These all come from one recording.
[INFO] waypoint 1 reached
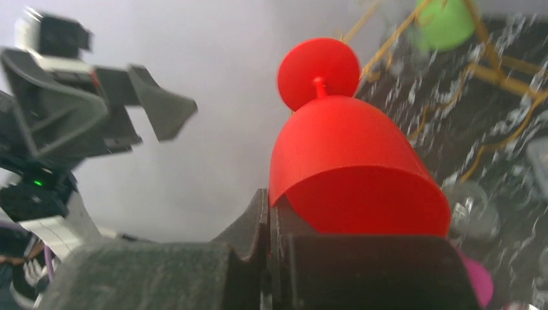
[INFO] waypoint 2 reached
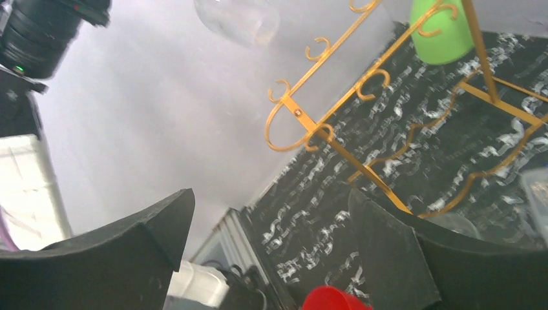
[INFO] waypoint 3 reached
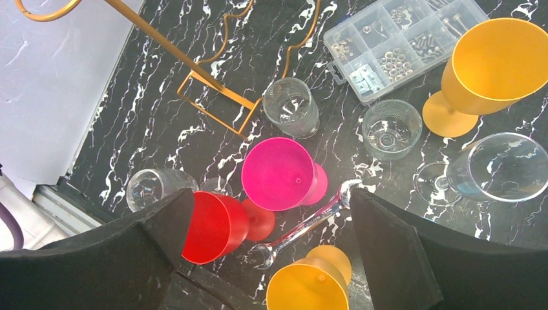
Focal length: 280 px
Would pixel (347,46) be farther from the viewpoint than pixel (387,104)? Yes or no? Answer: Yes.
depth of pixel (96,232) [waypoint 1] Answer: 0.452 metres.
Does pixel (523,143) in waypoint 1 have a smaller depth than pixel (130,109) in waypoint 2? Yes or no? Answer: Yes.
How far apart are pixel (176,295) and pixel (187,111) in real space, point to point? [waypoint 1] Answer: 0.287 metres.
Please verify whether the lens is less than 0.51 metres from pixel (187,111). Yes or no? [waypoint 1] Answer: Yes.
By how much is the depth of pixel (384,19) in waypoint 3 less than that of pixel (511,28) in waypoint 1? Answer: 0.147 metres.
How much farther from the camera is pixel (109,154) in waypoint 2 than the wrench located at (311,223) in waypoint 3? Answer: 0.204 metres.
